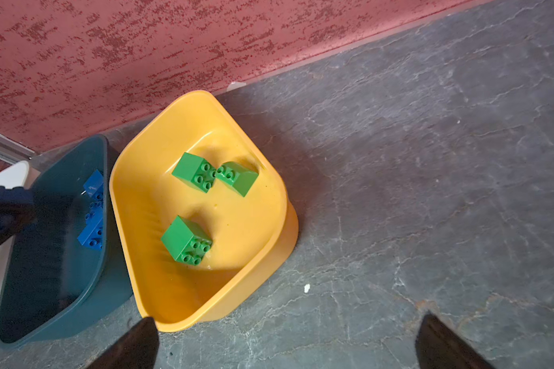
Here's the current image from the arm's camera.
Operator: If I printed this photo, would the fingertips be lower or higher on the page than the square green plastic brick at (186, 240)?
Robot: Lower
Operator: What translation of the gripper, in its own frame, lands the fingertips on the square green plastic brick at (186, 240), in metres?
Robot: 0.099 left, 0.090 down and 0.164 forward
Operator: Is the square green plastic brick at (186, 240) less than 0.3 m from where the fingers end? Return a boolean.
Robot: True
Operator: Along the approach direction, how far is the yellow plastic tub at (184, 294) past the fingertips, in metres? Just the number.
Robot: 0.137
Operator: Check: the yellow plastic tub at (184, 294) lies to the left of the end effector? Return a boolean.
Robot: True
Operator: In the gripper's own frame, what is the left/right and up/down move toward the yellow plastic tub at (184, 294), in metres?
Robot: 0.100 left and 0.135 down
